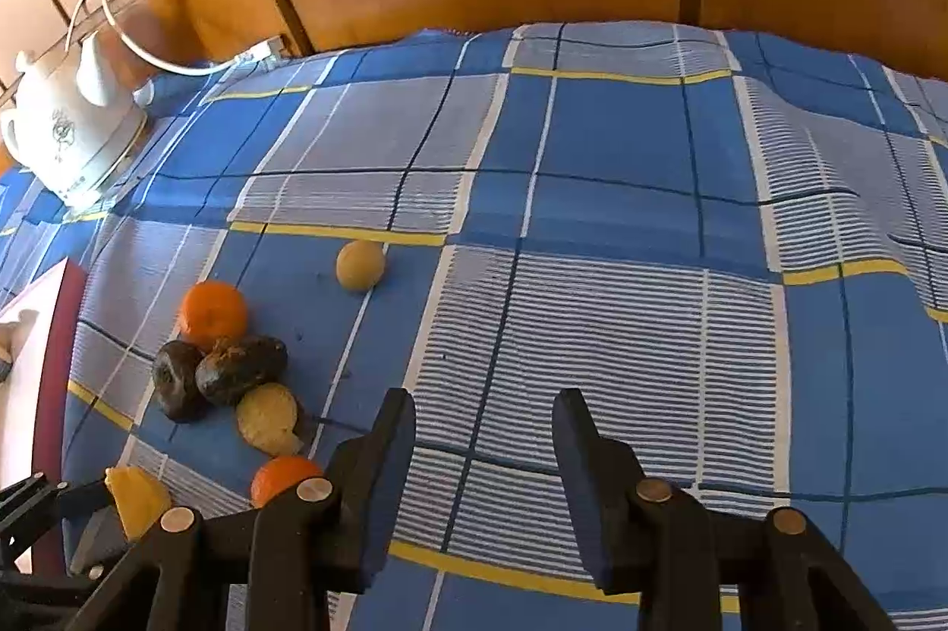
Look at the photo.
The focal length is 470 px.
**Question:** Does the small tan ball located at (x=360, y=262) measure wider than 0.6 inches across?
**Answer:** Yes.

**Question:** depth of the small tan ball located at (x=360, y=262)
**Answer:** 237 millimetres.

